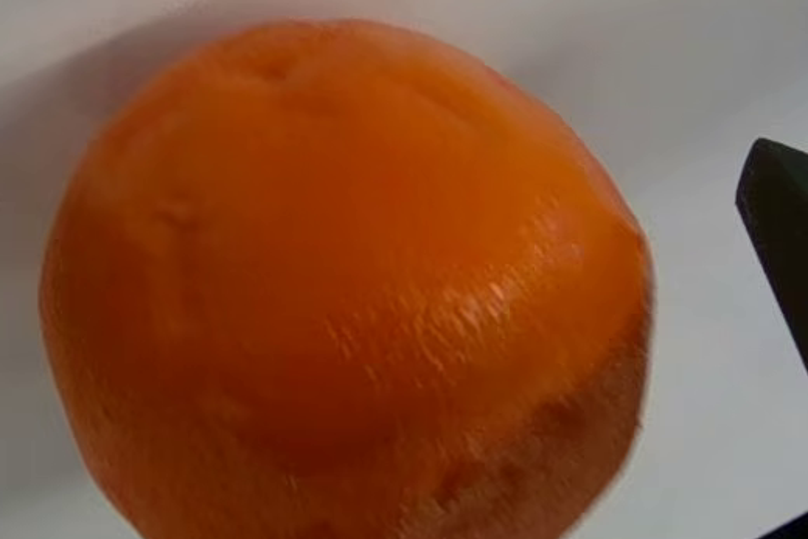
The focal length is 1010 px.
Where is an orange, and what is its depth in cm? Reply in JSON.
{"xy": [347, 325], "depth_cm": 9.7}
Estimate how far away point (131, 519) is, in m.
0.118
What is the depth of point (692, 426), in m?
0.240
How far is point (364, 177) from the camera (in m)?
0.102
